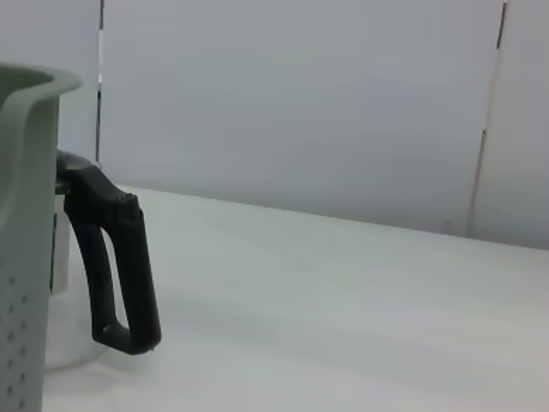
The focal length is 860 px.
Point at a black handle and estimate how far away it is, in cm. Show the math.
Location: (98, 206)
Opposite edges: (92, 164), (135, 353)
Size in the image = sqrt((135 - 92)**2 + (353 - 164)**2) = 194 px
Real size ~ 11.1 cm
Depth = focal length * real size / size in the image = 860 * 11.1 / 194 = 49.2 cm
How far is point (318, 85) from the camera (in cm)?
85.1
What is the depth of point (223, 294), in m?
0.65
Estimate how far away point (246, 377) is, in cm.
52.2
